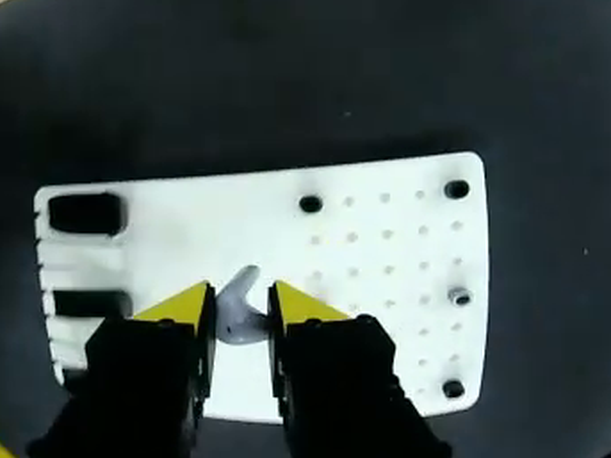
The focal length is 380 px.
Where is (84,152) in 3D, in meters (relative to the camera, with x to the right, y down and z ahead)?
(-0.153, -0.048, 0.226)

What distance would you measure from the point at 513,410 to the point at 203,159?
26.9 cm

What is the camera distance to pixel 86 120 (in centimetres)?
22.4

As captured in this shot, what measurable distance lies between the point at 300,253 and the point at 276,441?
0.135m

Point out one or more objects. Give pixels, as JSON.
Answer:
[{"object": "small pale earbud", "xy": [237, 309]}]

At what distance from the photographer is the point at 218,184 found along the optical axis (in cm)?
20.9

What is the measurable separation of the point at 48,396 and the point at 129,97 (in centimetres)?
26.3

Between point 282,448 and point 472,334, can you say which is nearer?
point 472,334

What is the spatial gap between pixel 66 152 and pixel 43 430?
0.265 m

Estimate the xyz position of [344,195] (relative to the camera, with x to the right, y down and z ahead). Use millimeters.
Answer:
(21, -18, 203)

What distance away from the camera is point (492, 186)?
0.200 m

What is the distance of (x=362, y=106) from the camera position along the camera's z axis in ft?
0.667

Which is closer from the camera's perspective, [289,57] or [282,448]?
[289,57]

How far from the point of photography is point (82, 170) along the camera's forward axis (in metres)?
0.227

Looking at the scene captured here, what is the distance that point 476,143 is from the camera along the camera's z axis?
19.8 centimetres

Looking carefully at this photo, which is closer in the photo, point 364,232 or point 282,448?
point 364,232

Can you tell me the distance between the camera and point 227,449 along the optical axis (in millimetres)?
233

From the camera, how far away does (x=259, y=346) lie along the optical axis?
8.53 inches
